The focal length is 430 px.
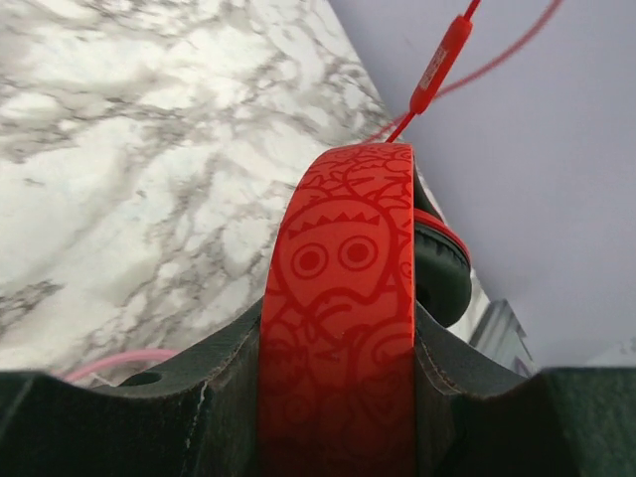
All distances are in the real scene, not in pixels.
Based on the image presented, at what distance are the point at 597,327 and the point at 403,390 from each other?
783 mm

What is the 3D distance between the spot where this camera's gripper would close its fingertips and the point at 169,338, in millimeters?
280

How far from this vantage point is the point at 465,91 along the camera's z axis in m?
0.665

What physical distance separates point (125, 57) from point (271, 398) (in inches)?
17.19

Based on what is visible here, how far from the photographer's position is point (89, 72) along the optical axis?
0.411 metres

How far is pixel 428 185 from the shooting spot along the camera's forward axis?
0.774 m

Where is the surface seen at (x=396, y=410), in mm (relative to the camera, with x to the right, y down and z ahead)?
(17, 38, 93)

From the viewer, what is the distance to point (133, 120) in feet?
1.394

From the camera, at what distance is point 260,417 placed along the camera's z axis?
9.9cm

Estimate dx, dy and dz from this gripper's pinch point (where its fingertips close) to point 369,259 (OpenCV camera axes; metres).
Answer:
(0.005, -0.015, -0.044)

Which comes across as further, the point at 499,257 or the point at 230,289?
the point at 499,257

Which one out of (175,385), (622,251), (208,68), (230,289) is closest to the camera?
(175,385)

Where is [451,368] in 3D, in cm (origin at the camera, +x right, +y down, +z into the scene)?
(2.5, 2.4, 7.8)

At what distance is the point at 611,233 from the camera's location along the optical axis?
0.624 m

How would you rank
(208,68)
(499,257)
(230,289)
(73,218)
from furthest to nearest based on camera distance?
(499,257) → (208,68) → (230,289) → (73,218)

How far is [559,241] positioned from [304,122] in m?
0.461

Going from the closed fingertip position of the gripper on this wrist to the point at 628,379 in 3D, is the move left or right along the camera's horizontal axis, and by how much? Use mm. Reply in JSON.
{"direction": "right", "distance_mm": 17}

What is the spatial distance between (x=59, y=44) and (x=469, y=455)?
18.49 inches

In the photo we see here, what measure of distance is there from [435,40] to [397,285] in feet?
2.177

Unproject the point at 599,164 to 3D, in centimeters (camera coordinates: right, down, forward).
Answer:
(41.5, -10.9, 59.3)

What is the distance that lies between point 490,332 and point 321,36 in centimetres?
57.0

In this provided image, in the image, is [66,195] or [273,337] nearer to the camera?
[273,337]

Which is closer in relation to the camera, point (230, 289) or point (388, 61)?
point (230, 289)

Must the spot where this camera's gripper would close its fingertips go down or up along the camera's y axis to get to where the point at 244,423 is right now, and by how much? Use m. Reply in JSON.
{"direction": "down", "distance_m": 0.017}

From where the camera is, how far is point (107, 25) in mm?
437

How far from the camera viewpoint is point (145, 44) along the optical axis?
1.500 feet

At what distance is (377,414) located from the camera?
94 millimetres
